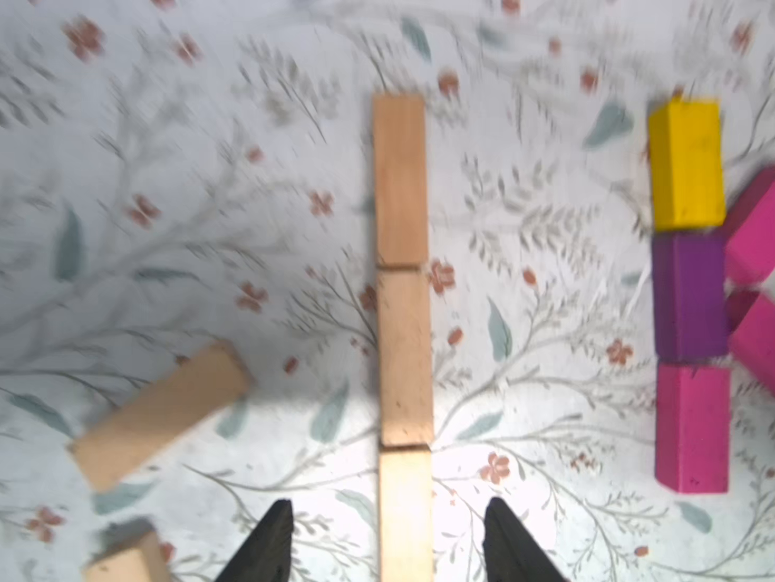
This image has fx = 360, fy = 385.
Looking at this image, is the purple block at (688, 275) placed to the right or the left of the slanted tan block at (211, 381)?
(a) right
(b) left
Answer:
(a)
To get to the slanted tan block at (211, 381), does the purple block at (688, 275) need to travel up or down in the frame?
(a) down
(b) up
Answer:
(a)
Looking at the gripper camera image, is the slanted tan block at (211, 381) narrower than 4 centimeters?
(a) Yes
(b) No
Answer:
(a)
